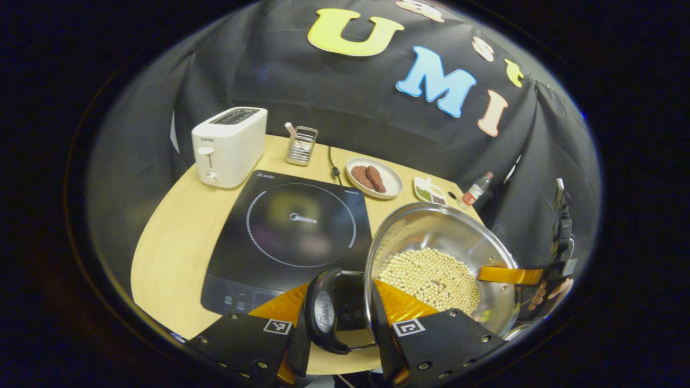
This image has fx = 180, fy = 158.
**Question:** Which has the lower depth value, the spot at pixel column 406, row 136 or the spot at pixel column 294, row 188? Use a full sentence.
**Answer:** Of the spot at pixel column 406, row 136 and the spot at pixel column 294, row 188, the shallower in depth is the spot at pixel column 294, row 188.

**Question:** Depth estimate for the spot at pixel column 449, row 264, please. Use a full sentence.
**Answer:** The camera sees the spot at pixel column 449, row 264 at a depth of 22.0 cm.

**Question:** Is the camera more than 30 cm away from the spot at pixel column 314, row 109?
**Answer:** Yes

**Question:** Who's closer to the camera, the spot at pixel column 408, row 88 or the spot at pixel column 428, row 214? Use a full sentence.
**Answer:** Weighing the spot at pixel column 408, row 88 against the spot at pixel column 428, row 214 for camera distance, the nearer is the spot at pixel column 428, row 214.

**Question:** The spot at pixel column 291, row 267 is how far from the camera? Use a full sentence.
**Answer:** The spot at pixel column 291, row 267 sits 24.4 cm from the camera.

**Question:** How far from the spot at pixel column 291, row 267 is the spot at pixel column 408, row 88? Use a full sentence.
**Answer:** The Euclidean distance from the spot at pixel column 408, row 88 to the spot at pixel column 291, row 267 measures 78.3 cm.

